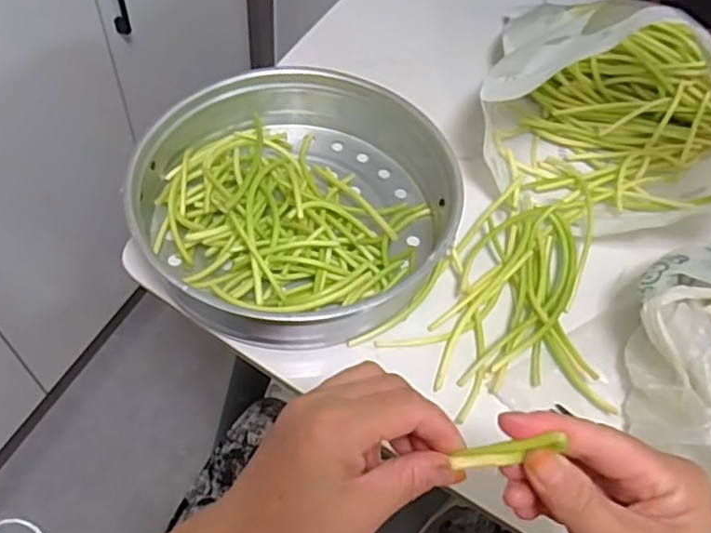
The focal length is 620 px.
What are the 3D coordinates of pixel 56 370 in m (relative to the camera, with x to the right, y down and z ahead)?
(-0.556, 0.194, 1.104)

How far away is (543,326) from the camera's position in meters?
0.49

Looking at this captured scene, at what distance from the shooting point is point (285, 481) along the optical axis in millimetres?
262

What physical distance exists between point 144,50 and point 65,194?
266mm

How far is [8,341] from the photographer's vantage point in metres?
0.97

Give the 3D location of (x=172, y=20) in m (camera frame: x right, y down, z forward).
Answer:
(-0.307, -0.409, 1.037)

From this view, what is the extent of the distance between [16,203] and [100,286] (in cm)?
28.3

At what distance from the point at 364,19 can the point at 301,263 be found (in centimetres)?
37.9

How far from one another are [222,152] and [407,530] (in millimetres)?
799

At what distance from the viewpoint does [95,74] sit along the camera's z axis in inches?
35.76

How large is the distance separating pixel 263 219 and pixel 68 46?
524 mm

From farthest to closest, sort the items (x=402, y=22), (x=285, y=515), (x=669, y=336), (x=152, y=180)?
(x=402, y=22) > (x=152, y=180) > (x=669, y=336) > (x=285, y=515)

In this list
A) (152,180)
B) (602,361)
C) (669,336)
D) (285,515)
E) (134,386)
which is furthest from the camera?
(134,386)

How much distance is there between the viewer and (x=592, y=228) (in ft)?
1.76

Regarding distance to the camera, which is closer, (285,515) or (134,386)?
(285,515)

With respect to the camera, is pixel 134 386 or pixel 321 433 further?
pixel 134 386

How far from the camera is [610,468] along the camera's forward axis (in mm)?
274

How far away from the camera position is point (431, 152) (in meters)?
0.53

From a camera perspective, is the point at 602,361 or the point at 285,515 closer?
the point at 285,515

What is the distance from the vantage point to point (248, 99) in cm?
59.6

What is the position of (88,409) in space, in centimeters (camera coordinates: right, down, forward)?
(-53.4, 28.7, 119.1)

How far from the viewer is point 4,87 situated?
0.76m
